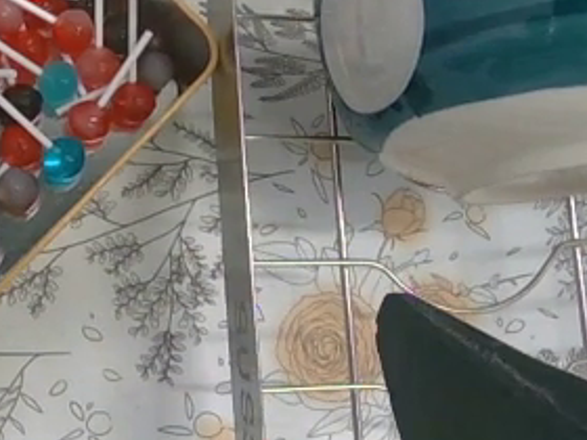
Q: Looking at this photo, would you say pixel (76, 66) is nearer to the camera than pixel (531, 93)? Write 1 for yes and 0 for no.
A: 0
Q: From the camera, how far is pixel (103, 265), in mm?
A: 271
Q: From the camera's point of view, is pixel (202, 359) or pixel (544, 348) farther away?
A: pixel (544, 348)
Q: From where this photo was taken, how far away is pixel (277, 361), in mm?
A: 289
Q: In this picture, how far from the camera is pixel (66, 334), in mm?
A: 263
